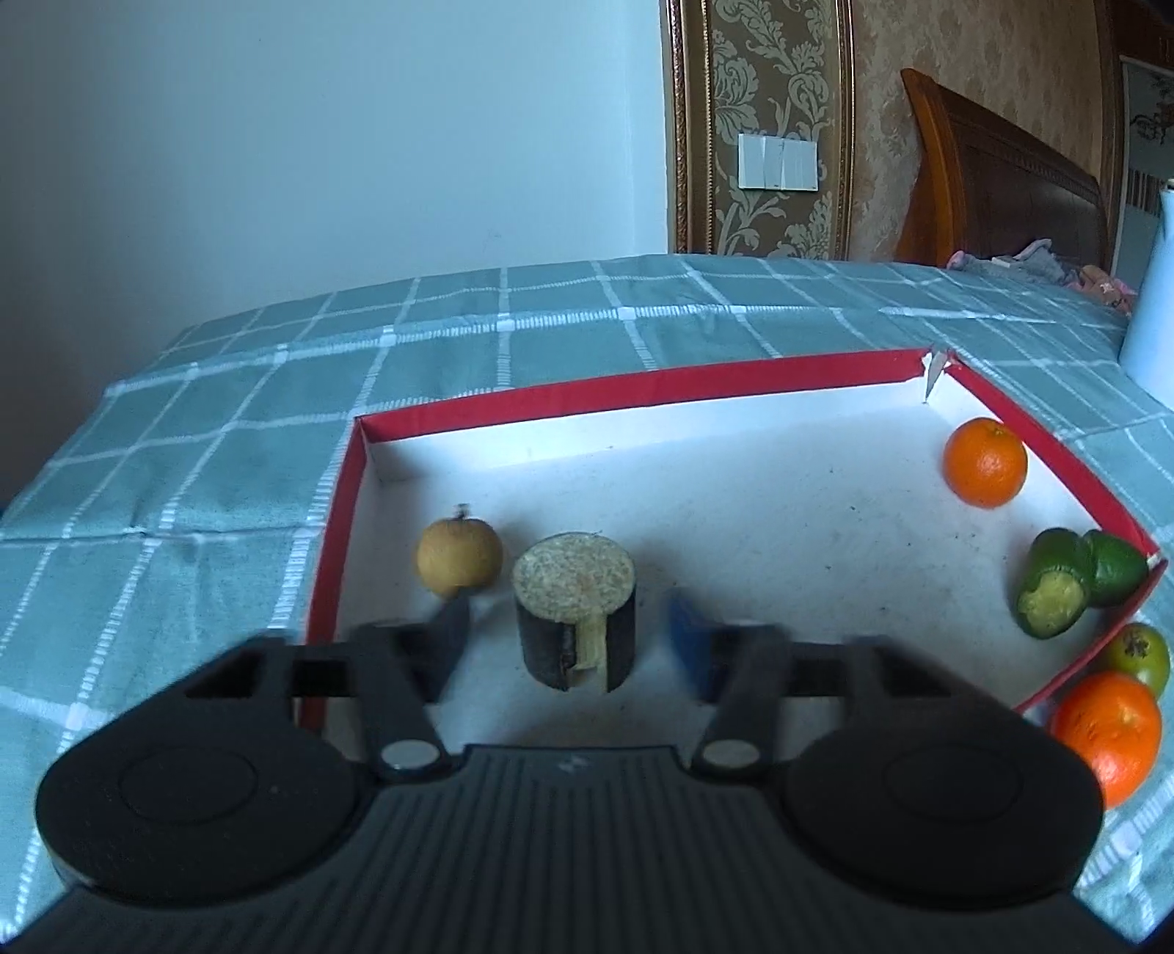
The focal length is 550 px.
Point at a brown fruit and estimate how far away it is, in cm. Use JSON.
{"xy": [458, 551], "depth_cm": 16.7}
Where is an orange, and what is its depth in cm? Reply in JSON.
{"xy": [984, 461], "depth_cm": 19.1}
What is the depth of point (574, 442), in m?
0.246
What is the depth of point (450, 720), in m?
0.146
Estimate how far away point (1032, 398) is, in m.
0.292
